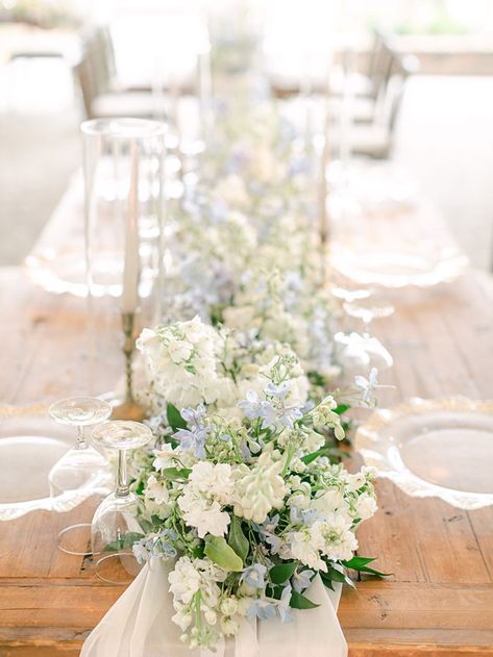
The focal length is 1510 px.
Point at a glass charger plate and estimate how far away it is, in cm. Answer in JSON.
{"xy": [399, 264], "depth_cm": 327.6}
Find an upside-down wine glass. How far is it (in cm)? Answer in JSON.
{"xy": [79, 470], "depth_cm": 226.1}
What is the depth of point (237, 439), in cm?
208.8
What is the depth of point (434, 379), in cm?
271.8
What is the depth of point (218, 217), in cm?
300.5
